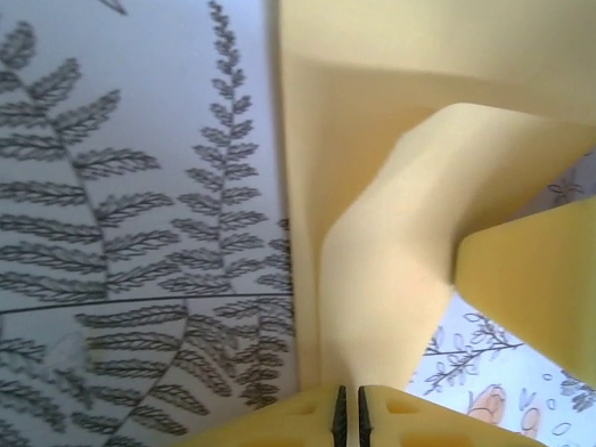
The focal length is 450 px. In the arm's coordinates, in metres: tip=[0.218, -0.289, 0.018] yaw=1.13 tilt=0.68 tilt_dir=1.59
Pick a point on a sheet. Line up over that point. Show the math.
Sheet: pixel (432, 161)
Going straight down, the gripper lands at: (340, 394)
Gap right in the picture ≈ 0.022 m
Gap up in the picture ≈ 0.050 m
Picture right, in the arm's axes = (cos(yaw), sin(yaw)) = (cos(1.13), sin(1.13)) = (0.427, 0.904)
Picture up, in the arm's axes = (-sin(yaw), cos(yaw)) = (-0.904, 0.427)
Move = gap right × picture right + gap up × picture up = 0.022 × (0.427, 0.904) + 0.050 × (-0.904, 0.427) = (-0.036, 0.041) m
Target = tip + move = (0.218, -0.289) + (-0.036, 0.041) = (0.182, -0.248) m
Length of the move = √((-0.036)² + 0.041²) = 0.055 m
Already lined up (within 0.02 m)? 0.055 ≥ 0.02, so no
